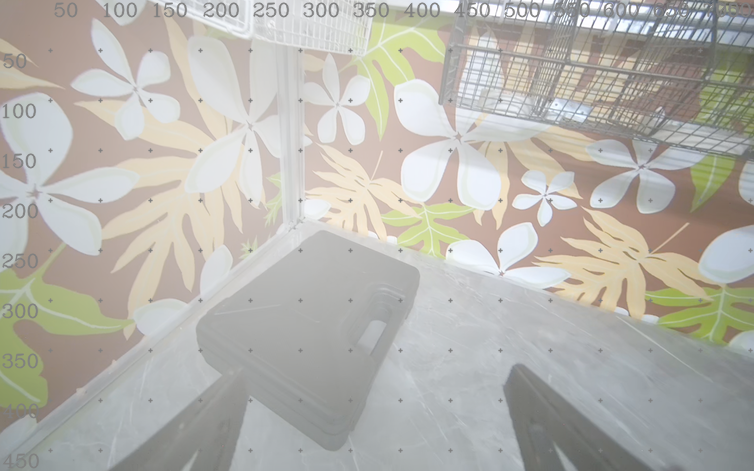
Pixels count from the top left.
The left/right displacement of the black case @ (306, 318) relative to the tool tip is 7.7 cm left.
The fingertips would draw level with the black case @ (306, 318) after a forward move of 16.1 cm.
